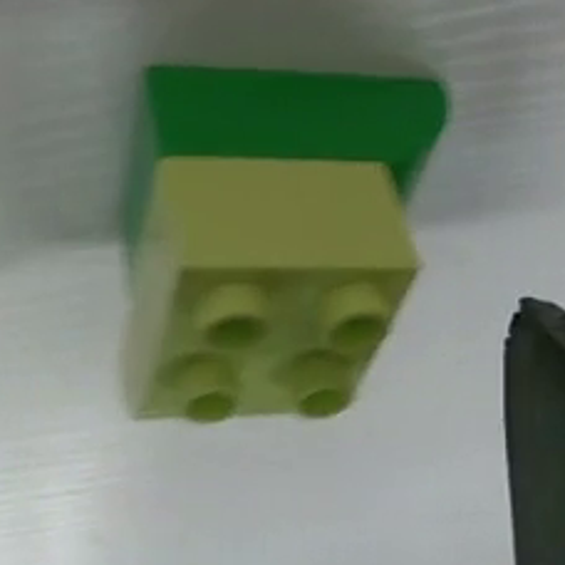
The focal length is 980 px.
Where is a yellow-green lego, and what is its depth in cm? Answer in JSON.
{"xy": [276, 266], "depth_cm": 11.9}
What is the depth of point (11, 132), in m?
0.147
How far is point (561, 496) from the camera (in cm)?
10.8
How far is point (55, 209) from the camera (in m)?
0.161
